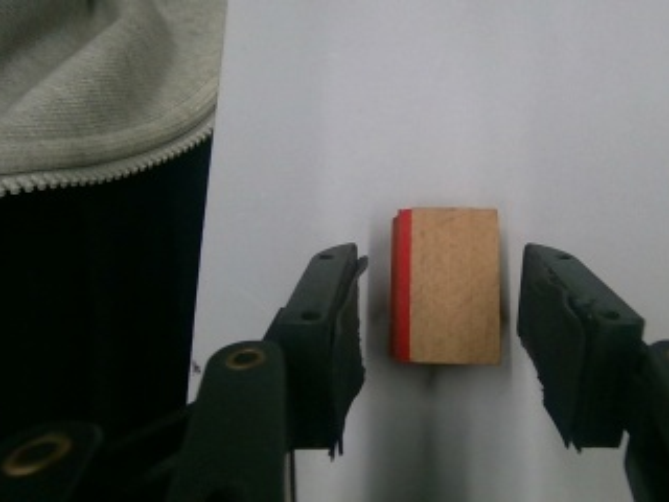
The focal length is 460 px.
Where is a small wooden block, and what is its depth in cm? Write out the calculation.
Location: (444, 247)
Opposite edges: (446, 210), (446, 362)
Apparent span = 362 - 210 = 152 px
Actual span ≈ 3.4 cm
Distance = focal length * actual span / apparent span = 460 * 3.4 / 152 = 10.3 cm
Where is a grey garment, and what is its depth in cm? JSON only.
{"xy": [90, 74], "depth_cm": 15.1}
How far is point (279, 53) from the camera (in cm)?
13.4
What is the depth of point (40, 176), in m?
0.125
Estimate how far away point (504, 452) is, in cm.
11.0
